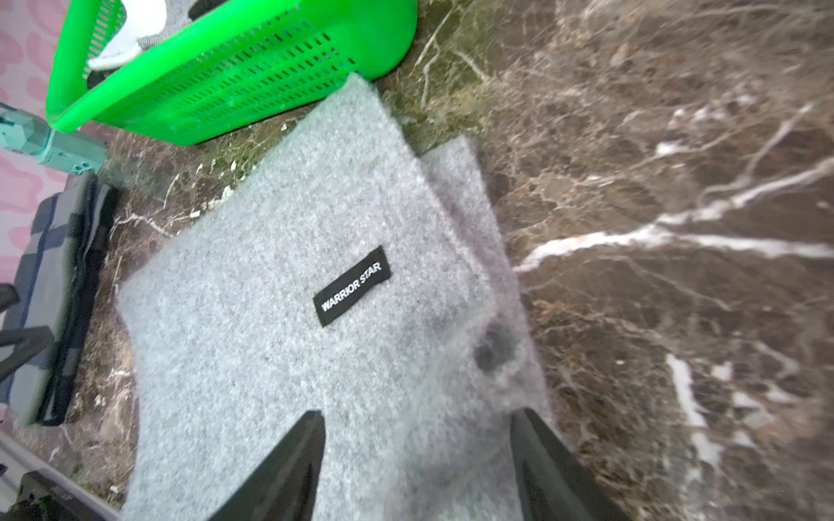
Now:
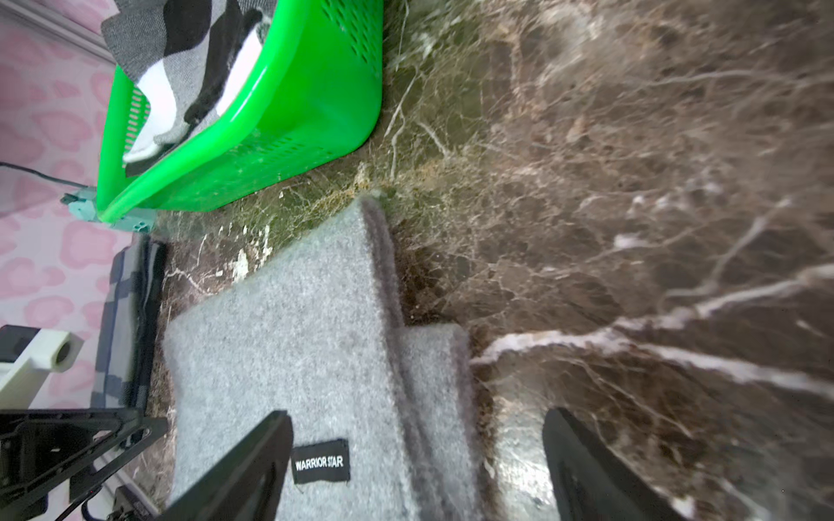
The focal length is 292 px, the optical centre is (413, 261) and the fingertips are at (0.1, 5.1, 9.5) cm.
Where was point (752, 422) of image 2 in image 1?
[782, 290]
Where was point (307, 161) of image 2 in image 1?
[329, 80]
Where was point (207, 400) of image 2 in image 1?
[189, 326]
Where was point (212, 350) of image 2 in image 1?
[192, 271]
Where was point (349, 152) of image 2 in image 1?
[374, 78]
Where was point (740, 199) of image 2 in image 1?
[769, 107]
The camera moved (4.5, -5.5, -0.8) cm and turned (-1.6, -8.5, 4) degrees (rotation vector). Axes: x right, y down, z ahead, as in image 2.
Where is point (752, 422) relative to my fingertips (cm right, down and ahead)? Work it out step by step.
Same point in image 1: (782, 290)
Lens distortion: small
Without the rotation = (782, 290) rotated by (1.6, 8.5, -4) degrees = (922, 254)
Shift in x = 922 - 752 = 170 px
Pixels from centre = 922 - 413 = 509 px
Depth = (focal length · move right - pixels from centre · move ahead) / shift = (292 · 4.5 - 509 · (-0.8)) / 170 = (1314 - (-407.2)) / 170 = 1721.2 / 170 = 10.1 cm
Right of the camera ≈ 11.8 cm
Down from the camera ≈ 5.2 cm
Offset = (right, down, depth) - fingertips = (11.8, 5.2, 10.1) - (0.1, 5.1, 9.5) = (11.7, 0.1, 0.6) cm
Between the fingers? no
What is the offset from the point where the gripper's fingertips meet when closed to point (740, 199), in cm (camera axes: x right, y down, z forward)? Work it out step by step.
Same point in image 1: (769, 107)
Lens distortion: small
Without the rotation = (769, 107) rotated by (1.6, 8.5, -4) degrees = (895, 26)
Shift in y = 26 - 199 = -173 px
Pixels from centre = 26 - 261 = -235 px
Depth = (focal length · move down - pixels from centre · move ahead) / shift = (292 · (-5.5) - (-235) · (-0.8)) / (-173) = (-1606 - 188) / (-173) = -1794 / (-173) = 10.4 cm
Right of the camera = (x - centre x) · depth / focal length = (740 - 413) · 10.4 / 292 = 11.6 cm
Down from the camera = (y - centre y) · depth / focal length = (199 - 261) · 10.4 / 292 = -2.2 cm
Offset = (right, down, depth) - fingertips = (11.6, -2.2, 10.4) - (0.1, 5.1, 9.5) = (11.5, -7.3, 0.9) cm
Between the fingers? no
